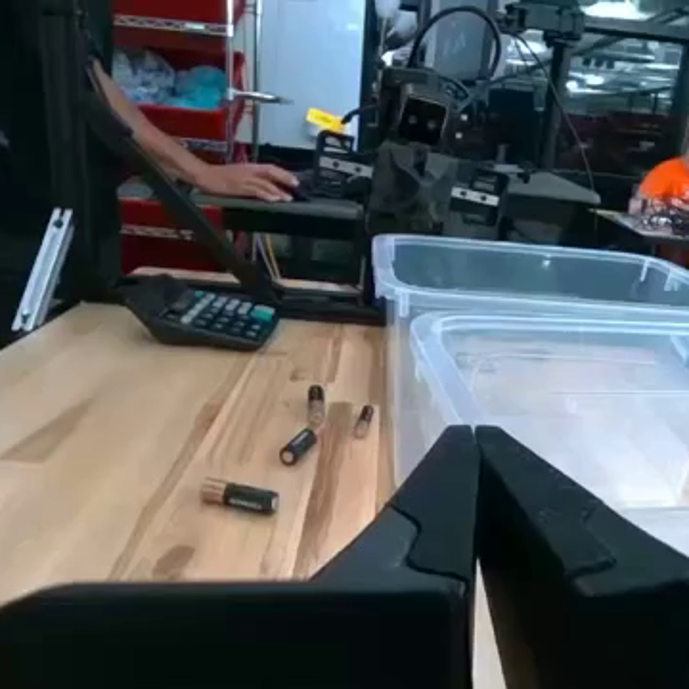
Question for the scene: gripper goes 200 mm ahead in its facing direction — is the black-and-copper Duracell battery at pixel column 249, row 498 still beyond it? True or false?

true

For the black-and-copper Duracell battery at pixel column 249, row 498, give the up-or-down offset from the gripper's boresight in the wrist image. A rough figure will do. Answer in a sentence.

To line the gripper up with the black-and-copper Duracell battery at pixel column 249, row 498 in its own frame, it must move 175 mm down.

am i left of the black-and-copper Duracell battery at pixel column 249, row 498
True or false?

false

